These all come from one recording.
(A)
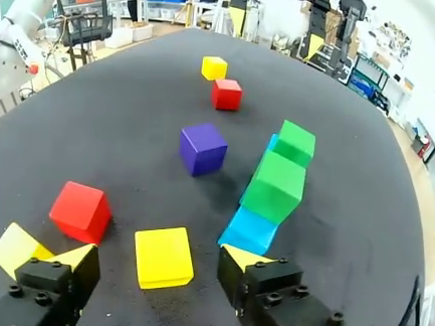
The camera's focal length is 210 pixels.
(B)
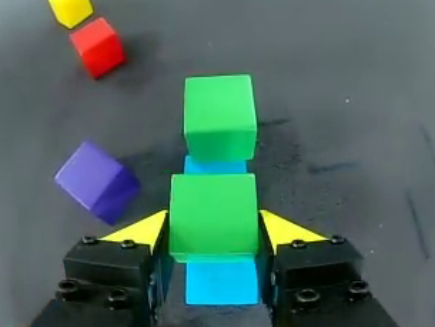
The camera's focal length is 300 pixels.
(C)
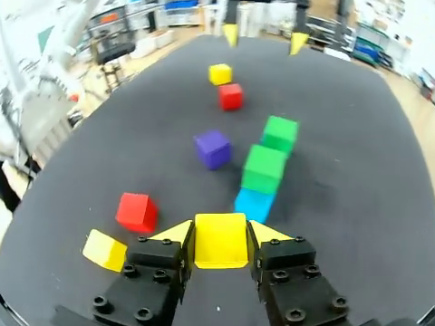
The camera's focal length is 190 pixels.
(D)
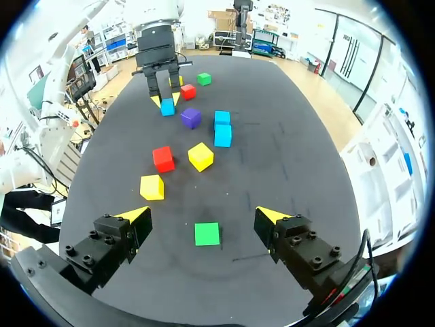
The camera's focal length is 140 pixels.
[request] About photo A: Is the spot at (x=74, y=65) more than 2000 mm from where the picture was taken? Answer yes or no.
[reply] No.
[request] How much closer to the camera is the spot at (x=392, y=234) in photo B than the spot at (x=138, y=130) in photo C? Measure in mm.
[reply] 128
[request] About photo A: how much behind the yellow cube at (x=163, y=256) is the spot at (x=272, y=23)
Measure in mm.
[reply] 3096
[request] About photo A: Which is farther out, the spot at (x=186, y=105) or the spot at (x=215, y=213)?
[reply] spot at (x=186, y=105)
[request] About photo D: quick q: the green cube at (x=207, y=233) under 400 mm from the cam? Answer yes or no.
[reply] Yes.
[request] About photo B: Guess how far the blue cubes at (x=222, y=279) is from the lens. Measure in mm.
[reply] 123
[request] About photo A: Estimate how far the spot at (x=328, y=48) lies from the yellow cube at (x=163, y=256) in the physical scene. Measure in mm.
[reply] 3795
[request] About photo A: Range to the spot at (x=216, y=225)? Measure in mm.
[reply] 158
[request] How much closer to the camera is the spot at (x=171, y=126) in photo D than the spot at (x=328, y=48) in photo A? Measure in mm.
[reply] 2466
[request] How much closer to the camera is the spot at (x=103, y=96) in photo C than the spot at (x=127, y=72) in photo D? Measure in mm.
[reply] 547
